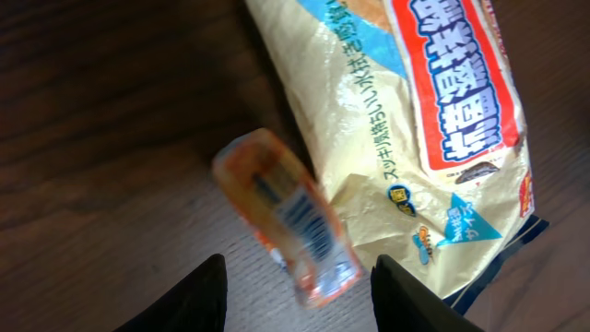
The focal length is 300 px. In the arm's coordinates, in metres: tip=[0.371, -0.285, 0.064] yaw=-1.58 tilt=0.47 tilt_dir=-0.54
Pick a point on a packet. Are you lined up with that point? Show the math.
Packet: at (265, 181)
Going straight down, the gripper lands at: (281, 251)
Error right in the picture ≈ -0.006 m
Error up in the picture ≈ 0.028 m
Picture right, in the arm's axes = (cos(yaw), sin(yaw)) = (cos(-1.58), sin(-1.58)) = (-0.009, -1.000)
Picture up, in the arm's axes = (-sin(yaw), cos(yaw)) = (1.000, -0.009)
Move = error right × picture right + error up × picture up = -0.006 × (-0.009, -1.000) + 0.028 × (1.000, -0.009) = (0.028, 0.006) m
Target = tip + move = (0.371, -0.285) + (0.028, 0.006) = (0.399, -0.279) m
Length of the move = √(0.028² + 0.006²) = 0.029 m
Lined up (within 0.02 m)? 0.029 ≥ 0.02, so no
